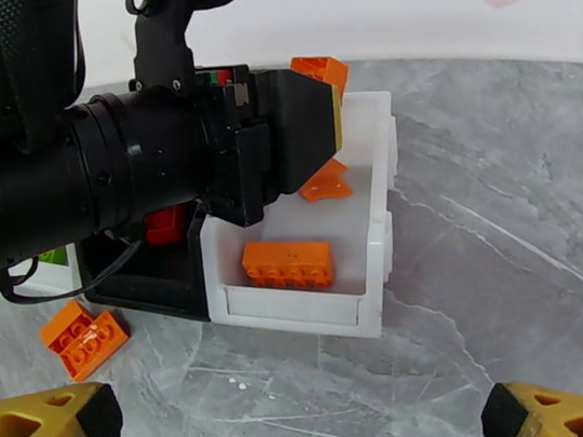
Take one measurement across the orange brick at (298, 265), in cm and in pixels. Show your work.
Real size: about 6.7 cm
Edge pixels: (242, 265), (334, 265)
Size in the image = 334 - 242 = 92 px
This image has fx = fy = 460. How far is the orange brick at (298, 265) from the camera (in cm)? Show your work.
Distance from the camera = focal length * real size / size in the image = 460 * 6.7 / 92 = 33.5 cm
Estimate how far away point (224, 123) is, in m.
0.18
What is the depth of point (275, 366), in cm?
30.7
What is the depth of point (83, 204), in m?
0.16
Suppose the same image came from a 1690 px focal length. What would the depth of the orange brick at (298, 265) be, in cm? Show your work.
Distance from the camera = focal length * real size / size in the image = 1690 * 6.7 / 92 = 123.1 cm
